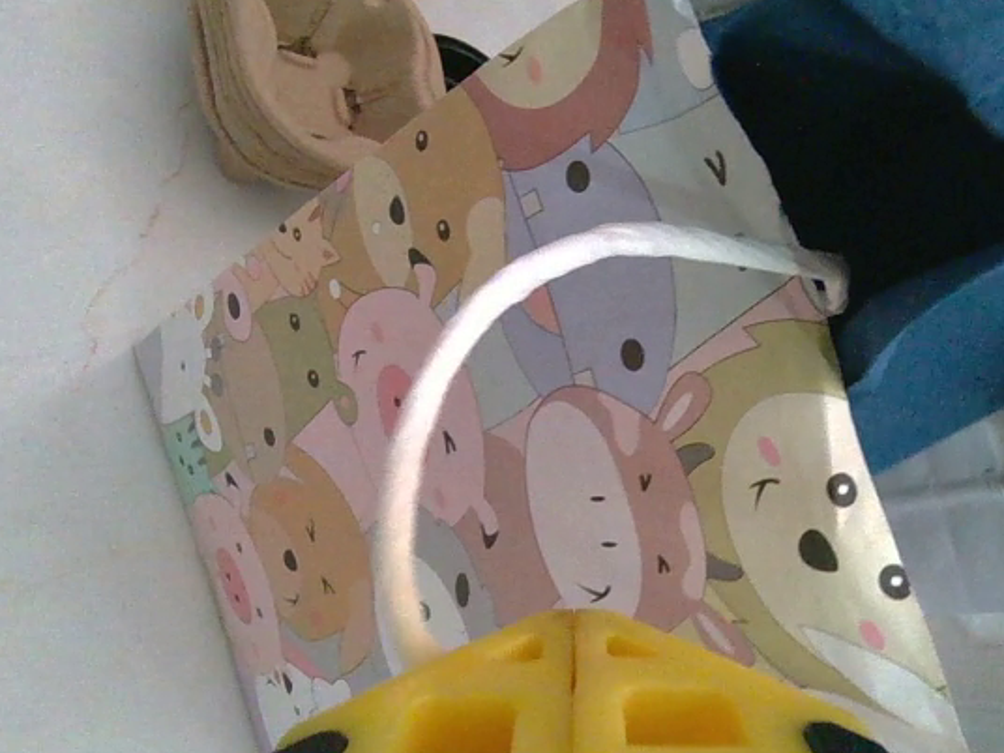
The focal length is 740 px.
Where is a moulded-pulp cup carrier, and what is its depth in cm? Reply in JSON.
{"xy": [310, 60], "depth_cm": 34.7}
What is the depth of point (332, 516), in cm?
21.3
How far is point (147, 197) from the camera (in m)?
0.309
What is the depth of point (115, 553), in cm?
26.9
